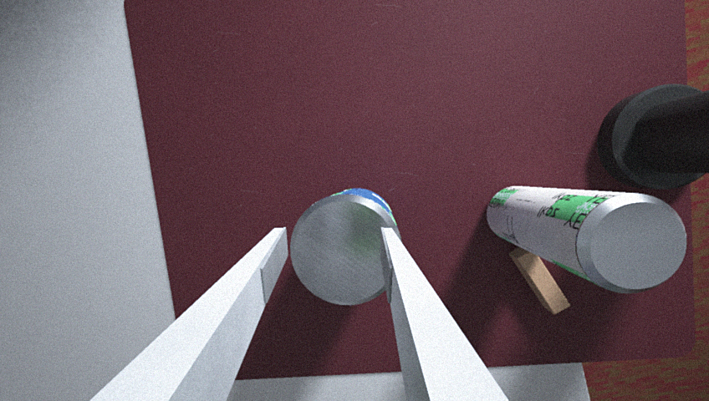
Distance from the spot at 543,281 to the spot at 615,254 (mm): 131
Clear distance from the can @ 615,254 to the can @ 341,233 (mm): 89
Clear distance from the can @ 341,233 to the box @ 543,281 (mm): 115
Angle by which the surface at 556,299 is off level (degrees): 0
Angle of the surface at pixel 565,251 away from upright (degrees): 0
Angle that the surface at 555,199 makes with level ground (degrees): 90
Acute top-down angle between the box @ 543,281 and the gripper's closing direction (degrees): 56
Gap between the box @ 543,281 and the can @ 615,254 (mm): 6
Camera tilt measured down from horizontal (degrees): 83
